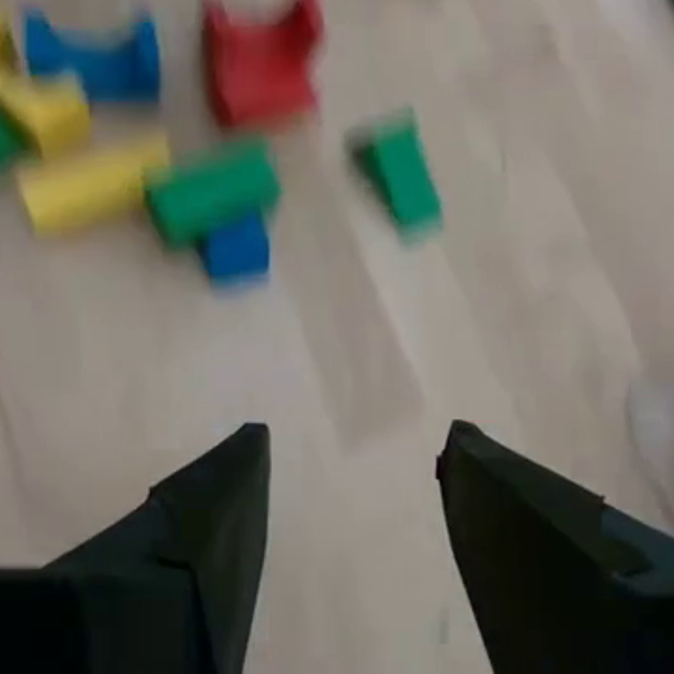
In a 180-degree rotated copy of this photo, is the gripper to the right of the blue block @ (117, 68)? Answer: no
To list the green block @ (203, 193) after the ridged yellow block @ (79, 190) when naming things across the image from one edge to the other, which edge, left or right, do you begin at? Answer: left
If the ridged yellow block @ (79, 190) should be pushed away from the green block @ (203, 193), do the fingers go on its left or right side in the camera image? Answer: right
